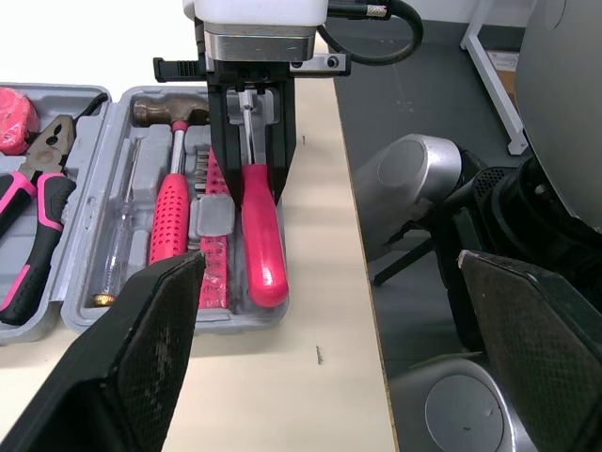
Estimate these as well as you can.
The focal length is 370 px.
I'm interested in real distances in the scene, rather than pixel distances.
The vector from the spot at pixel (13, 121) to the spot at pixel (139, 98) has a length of 8.6cm.
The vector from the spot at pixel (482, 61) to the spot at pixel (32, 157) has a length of 163.2cm.
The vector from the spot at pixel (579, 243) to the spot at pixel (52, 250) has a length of 35.4cm.
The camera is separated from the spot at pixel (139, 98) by 28.4cm.
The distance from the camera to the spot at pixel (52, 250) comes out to 20.9cm.
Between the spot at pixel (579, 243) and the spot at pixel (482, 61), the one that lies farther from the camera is the spot at pixel (482, 61).
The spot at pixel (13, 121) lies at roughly 25.5cm from the camera.
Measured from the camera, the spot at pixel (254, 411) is 19.2cm away.
